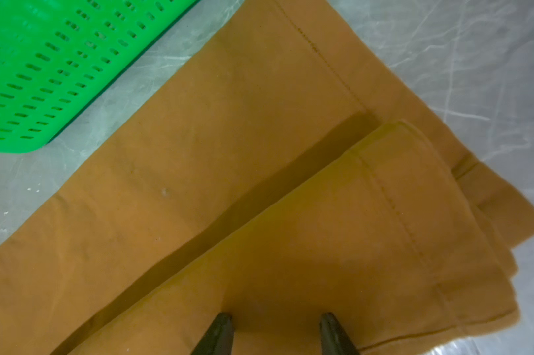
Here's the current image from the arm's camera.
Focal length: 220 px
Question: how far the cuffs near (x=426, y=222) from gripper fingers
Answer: 7.4 cm.

